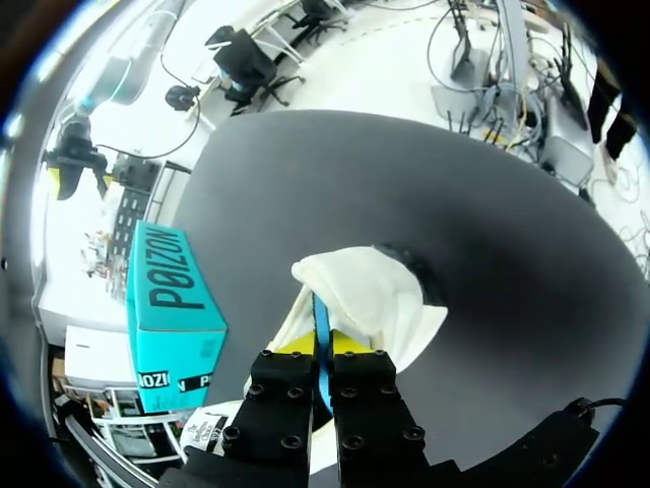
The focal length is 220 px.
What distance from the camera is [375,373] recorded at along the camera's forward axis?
0.075 meters

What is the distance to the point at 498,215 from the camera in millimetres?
141

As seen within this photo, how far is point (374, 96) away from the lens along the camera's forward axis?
117.8 cm

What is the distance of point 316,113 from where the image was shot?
0.298m

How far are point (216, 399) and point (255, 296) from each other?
272 mm

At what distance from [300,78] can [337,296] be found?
7.951 feet

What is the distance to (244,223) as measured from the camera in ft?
1.121

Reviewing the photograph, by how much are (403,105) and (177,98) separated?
241.4cm

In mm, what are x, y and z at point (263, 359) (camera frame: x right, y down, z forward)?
(-29, 50, 86)

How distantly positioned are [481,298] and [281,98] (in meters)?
2.480

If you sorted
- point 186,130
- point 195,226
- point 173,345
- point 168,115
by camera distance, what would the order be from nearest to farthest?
point 173,345, point 195,226, point 168,115, point 186,130

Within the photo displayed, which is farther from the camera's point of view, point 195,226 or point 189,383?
point 195,226

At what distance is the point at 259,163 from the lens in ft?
1.169

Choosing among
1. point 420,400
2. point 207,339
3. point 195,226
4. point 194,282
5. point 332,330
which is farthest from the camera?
point 195,226

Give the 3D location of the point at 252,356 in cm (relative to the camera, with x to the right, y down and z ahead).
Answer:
(-10.9, 15.6, 27.5)

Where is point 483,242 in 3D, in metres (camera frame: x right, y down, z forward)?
(0.133, -0.007, 0.146)

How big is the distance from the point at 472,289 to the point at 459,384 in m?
0.085

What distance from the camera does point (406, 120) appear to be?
0.207m

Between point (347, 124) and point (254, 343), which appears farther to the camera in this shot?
point (254, 343)

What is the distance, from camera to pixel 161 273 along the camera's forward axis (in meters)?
0.320

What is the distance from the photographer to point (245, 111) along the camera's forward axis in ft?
7.266

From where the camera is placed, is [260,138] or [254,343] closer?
[254,343]

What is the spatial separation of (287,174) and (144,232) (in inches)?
16.04
